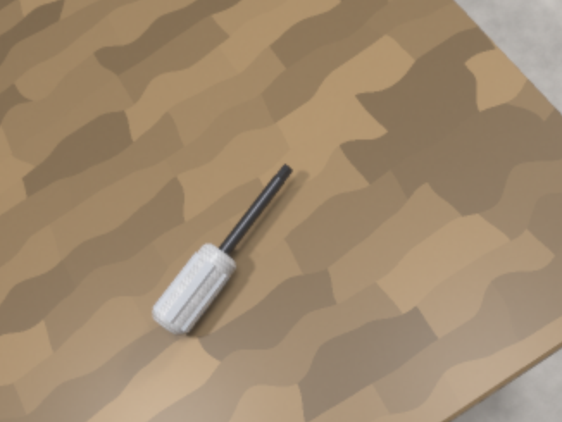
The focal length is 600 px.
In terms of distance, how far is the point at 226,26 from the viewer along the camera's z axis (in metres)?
0.47

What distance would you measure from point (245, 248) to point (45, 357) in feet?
0.49

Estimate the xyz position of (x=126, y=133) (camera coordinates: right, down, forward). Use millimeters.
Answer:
(-111, -55, 456)

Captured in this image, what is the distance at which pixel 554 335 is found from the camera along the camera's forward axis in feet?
1.07

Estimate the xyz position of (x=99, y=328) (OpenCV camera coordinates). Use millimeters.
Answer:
(-119, 78, 402)

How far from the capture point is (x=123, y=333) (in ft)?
1.30

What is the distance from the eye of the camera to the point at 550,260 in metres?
0.34

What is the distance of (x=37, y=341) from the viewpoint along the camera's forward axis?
1.344 ft

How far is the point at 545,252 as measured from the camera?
344 mm

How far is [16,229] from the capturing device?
1.473 ft

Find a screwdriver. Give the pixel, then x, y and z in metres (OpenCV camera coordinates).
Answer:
(209, 269), at (-0.043, 0.036, 0.368)

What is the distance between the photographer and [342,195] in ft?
1.29
